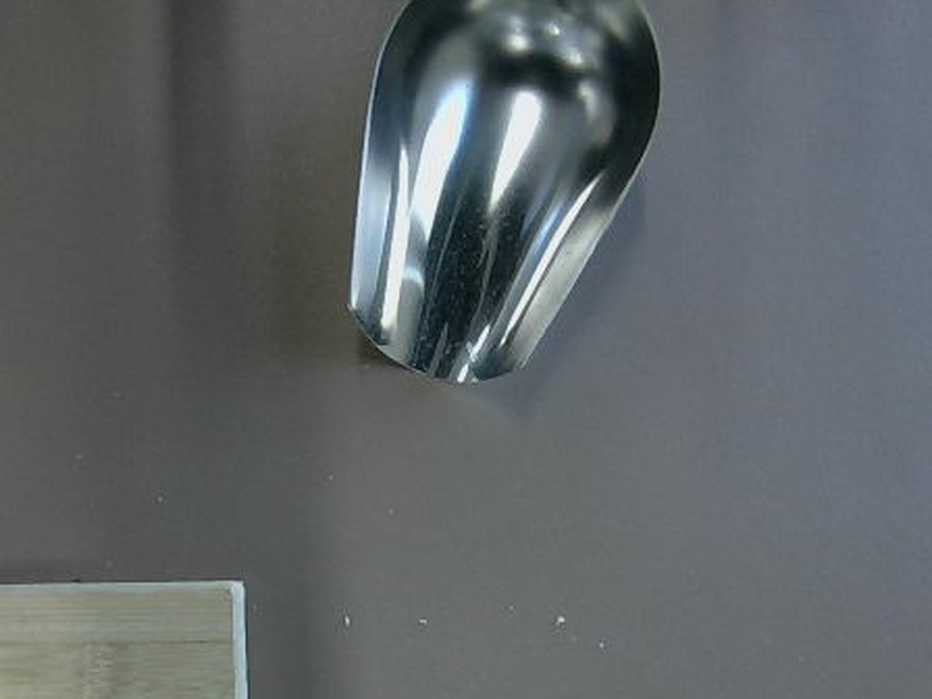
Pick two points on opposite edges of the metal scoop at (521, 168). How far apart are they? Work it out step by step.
True span ≈ 9.2 cm
Endpoints: (365, 139), (629, 189)
Apparent span = √((629 - 365)² + (189 - 139)²) = 269 px
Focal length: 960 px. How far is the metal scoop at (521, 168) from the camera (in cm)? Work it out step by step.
Distance from the camera = focal length · true span / apparent span = 960 · 9.2 / 269 = 32.8 cm
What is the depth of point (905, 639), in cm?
35.3
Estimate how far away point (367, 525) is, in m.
0.368
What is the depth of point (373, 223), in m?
0.340
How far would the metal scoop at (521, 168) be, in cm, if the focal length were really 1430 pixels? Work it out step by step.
Distance from the camera = focal length · true span / apparent span = 1430 · 9.2 / 269 = 48.9 cm
